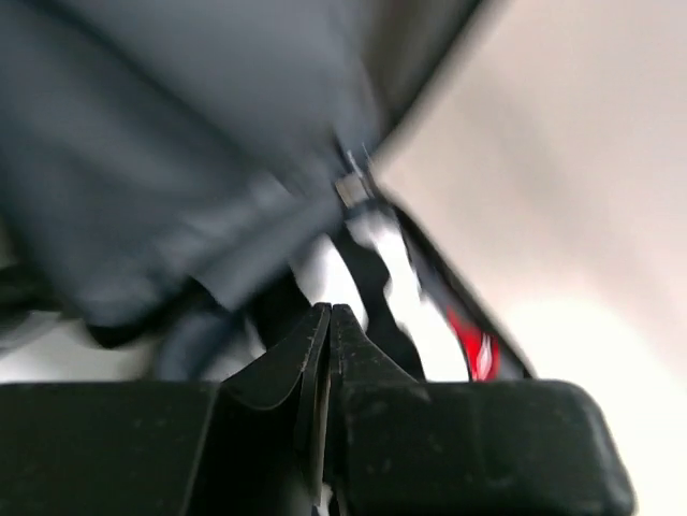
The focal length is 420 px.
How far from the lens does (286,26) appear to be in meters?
0.273

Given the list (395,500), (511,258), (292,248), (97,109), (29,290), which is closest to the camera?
(395,500)

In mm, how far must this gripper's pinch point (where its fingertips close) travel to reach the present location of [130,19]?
184

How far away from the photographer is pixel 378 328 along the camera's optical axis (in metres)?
0.458

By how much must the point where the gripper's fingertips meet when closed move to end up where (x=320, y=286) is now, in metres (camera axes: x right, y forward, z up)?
(-0.021, 0.288, -0.007)

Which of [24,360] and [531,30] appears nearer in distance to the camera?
[24,360]

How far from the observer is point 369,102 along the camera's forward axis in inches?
19.80

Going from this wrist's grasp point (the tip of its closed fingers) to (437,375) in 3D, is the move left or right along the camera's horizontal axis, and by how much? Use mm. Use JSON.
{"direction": "right", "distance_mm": 106}

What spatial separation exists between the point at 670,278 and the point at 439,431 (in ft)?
2.302

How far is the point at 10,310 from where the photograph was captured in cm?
31.5

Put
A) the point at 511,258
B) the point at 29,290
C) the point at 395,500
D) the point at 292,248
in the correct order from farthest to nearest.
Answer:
the point at 511,258 → the point at 292,248 → the point at 29,290 → the point at 395,500

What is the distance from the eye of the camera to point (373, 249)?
19.89 inches

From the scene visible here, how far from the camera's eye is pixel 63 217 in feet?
0.861

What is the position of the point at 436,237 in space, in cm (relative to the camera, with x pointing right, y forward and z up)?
(16.1, 75.4, 4.8)

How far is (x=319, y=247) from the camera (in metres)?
0.482

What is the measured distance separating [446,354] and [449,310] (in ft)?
0.389

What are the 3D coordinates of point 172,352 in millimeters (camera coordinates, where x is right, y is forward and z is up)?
(-145, 347, -73)

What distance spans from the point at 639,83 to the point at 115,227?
58.3cm

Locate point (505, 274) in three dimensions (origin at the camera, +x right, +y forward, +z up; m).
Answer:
(0.270, 0.714, -0.018)

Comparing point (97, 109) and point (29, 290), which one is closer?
point (97, 109)

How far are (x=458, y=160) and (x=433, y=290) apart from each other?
220 millimetres

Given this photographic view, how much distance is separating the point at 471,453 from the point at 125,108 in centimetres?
28.4

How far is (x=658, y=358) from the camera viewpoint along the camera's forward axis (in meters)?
0.637

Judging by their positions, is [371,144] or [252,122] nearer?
[252,122]

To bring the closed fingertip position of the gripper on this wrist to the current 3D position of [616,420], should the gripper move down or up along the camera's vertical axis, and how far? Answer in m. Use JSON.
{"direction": "down", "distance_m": 0.258}

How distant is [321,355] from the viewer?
0.097 metres

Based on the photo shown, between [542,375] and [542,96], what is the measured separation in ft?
1.607
